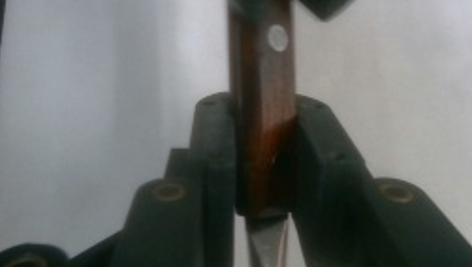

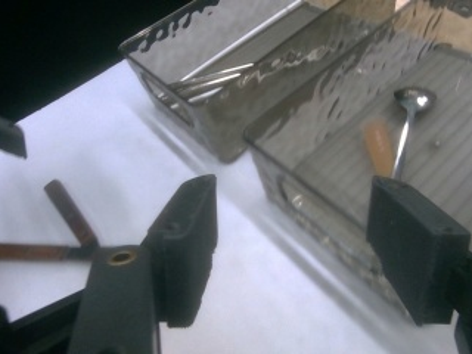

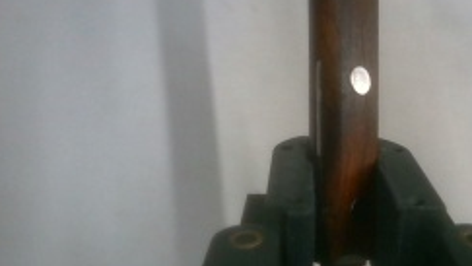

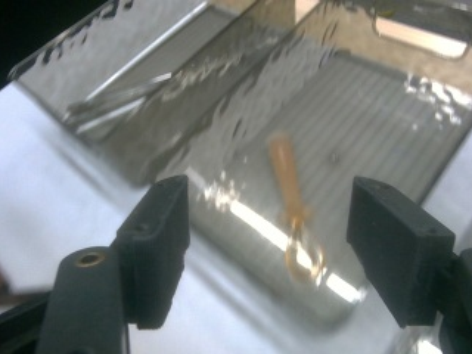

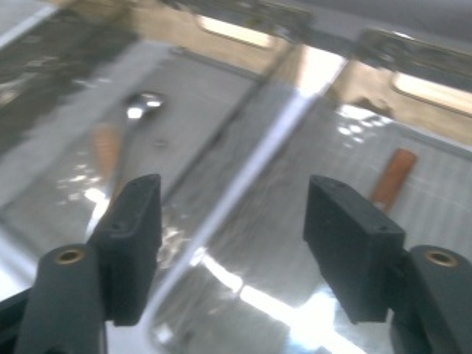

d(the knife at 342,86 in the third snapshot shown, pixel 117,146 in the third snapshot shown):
9 centimetres.
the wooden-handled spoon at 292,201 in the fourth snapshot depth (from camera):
27 centimetres.
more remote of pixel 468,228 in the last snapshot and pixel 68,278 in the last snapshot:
Pixel 468,228 in the last snapshot.
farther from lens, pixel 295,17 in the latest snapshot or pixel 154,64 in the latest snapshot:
Pixel 154,64 in the latest snapshot.
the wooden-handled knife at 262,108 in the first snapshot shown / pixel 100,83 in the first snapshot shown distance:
7 centimetres.
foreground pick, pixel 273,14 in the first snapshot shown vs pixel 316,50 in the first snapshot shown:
Pixel 273,14 in the first snapshot shown.
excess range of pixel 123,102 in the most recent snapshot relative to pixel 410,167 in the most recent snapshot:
4 centimetres.
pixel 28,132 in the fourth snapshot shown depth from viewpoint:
37 centimetres.
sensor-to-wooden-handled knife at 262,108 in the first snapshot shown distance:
8 centimetres.
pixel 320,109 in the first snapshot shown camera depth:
8 centimetres.
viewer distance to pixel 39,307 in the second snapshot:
27 centimetres.
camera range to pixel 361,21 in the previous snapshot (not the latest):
31 centimetres.
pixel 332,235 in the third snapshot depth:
8 centimetres.
